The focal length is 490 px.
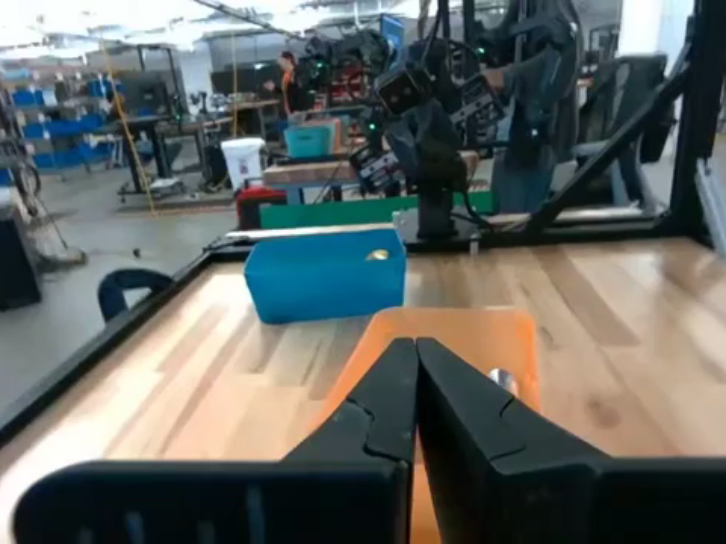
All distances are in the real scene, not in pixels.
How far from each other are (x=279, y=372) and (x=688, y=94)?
638mm

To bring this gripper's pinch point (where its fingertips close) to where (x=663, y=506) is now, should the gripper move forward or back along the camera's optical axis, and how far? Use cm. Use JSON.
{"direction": "back", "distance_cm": 7.4}

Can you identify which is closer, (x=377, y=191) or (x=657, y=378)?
(x=657, y=378)

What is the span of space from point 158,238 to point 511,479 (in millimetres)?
4734

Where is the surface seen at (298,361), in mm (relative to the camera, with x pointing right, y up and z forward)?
(-63, -89, 484)

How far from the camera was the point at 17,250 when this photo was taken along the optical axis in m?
3.119

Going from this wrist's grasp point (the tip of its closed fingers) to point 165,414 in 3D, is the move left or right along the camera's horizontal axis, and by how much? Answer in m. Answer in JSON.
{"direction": "left", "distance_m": 0.182}

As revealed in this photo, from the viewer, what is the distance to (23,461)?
379 millimetres

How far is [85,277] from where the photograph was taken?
364.0 centimetres

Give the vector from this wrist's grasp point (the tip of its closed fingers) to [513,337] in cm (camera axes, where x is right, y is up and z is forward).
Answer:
(10.6, -3.2, 27.3)

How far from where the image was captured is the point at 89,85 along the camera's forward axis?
514.6 cm

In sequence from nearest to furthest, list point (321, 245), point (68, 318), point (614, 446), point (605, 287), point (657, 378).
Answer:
1. point (614, 446)
2. point (657, 378)
3. point (605, 287)
4. point (321, 245)
5. point (68, 318)

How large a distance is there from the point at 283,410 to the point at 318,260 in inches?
10.62

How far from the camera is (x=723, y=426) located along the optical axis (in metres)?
0.336

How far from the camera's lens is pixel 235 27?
504.4cm

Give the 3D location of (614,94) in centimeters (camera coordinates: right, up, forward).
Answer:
(119.3, 84.2, 228.7)

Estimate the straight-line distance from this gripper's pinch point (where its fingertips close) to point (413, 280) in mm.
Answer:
547

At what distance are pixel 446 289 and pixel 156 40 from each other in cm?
548.2

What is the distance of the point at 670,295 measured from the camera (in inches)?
21.02

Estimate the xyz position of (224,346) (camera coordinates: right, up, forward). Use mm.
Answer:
(-149, -80, 528)

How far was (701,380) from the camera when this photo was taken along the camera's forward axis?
39.0cm

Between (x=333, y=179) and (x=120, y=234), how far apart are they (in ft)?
11.796

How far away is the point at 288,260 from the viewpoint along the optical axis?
638 mm

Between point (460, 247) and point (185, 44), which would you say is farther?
point (185, 44)

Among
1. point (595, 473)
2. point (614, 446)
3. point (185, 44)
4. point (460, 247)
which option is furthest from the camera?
point (185, 44)

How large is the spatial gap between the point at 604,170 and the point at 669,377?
0.386 m

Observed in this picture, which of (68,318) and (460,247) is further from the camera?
(68,318)
